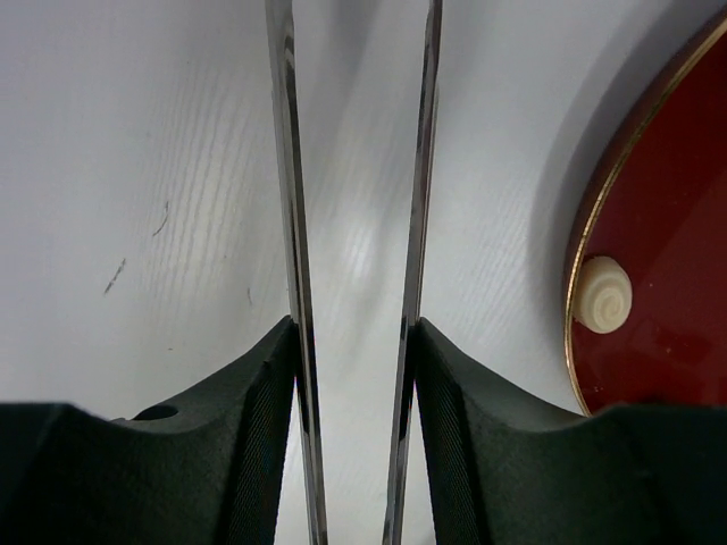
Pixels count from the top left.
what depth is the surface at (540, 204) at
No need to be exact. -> 199 mm
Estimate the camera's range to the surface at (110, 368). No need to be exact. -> 239 mm
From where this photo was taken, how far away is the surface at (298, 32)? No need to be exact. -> 168 mm
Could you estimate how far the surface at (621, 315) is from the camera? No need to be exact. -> 208 mm
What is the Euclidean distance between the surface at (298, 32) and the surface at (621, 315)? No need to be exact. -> 188 mm
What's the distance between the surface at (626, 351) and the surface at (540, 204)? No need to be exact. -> 99 mm
